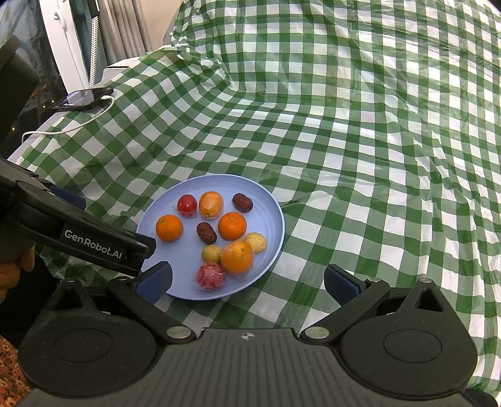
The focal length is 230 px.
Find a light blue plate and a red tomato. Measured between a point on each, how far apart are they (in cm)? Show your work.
Light blue plate: pixel (269, 203), depth ≈ 32.0 cm
Red tomato: pixel (186, 205), depth ≈ 32.8 cm
Difference across the image ≈ 11.8 cm
Depth difference = 32.8 - 32.0 = 0.8 cm
Straight-line distance = √(difference across the image² + depth difference²) = √(11.8² + 0.8²) = 11.8 cm
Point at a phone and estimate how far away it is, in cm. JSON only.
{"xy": [83, 98], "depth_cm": 34.4}
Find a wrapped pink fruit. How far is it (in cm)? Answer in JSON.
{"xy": [210, 275], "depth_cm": 24.8}
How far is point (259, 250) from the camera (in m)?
0.278
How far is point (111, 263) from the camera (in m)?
0.113
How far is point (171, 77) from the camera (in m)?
0.470
